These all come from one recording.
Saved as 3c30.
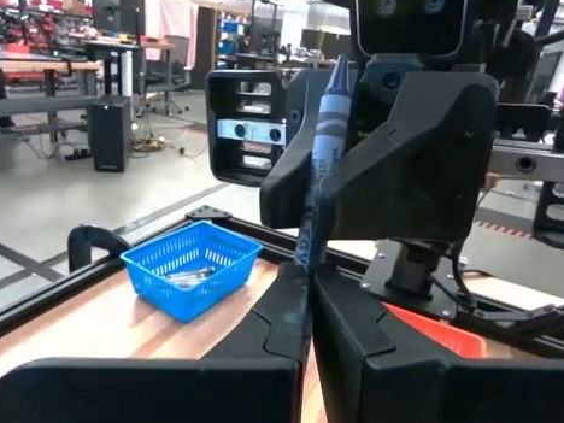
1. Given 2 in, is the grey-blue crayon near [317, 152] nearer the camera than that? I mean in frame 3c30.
no
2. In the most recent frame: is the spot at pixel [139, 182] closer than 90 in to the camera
no
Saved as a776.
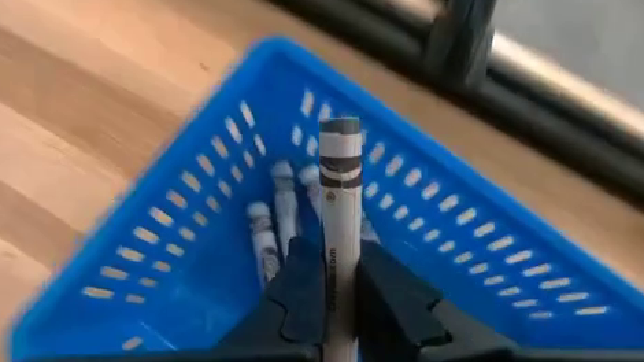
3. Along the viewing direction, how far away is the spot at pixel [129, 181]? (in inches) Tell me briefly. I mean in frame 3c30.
I'd say 127.3 in.
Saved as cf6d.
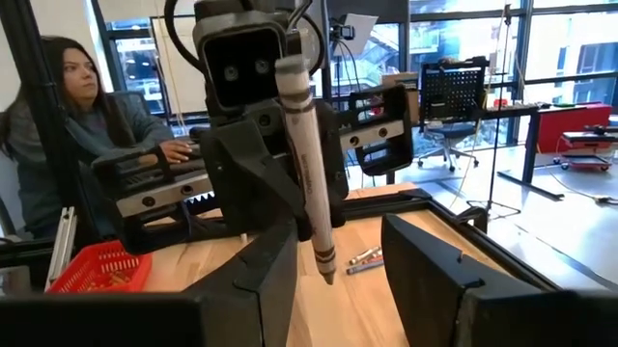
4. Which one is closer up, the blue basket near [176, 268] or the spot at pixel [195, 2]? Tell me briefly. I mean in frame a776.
Should be the blue basket near [176, 268].
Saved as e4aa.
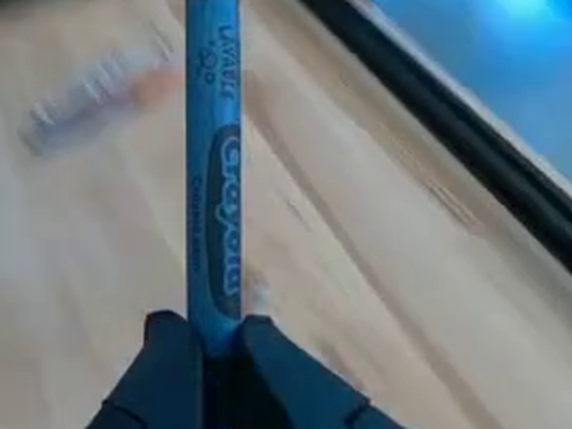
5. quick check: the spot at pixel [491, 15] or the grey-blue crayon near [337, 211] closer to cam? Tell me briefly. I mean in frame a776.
Pretty sure it's the grey-blue crayon near [337, 211].
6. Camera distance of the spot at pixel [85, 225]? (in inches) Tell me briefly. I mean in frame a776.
It's 6.7 in away.
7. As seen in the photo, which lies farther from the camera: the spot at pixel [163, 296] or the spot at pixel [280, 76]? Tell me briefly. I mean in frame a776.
I'd go with the spot at pixel [163, 296].
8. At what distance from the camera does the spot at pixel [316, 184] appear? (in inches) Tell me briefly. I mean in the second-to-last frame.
The depth is 4.3 in.
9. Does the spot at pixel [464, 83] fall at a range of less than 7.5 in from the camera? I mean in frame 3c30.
yes
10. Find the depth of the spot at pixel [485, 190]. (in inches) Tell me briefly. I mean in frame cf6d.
It's roughly 115.7 in from the lens.
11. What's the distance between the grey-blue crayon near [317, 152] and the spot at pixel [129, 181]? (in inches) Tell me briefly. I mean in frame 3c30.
Estimated: 133.3 in.
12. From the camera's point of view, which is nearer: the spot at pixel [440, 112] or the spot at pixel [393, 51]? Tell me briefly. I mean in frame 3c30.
The spot at pixel [440, 112], by the look of it.
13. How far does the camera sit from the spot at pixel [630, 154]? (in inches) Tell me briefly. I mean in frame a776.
I'd say 7.2 in.
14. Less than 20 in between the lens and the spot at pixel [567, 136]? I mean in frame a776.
yes
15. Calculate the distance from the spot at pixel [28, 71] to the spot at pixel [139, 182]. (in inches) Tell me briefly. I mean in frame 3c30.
Straight line: 46.3 in.
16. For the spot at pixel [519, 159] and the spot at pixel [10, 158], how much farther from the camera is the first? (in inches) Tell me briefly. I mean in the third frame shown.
About 97.9 in.
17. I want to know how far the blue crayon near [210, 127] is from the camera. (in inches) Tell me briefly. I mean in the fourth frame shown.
Roughly 4.0 in.
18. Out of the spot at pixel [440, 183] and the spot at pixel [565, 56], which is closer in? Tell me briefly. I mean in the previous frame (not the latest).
The spot at pixel [440, 183] is nearer.
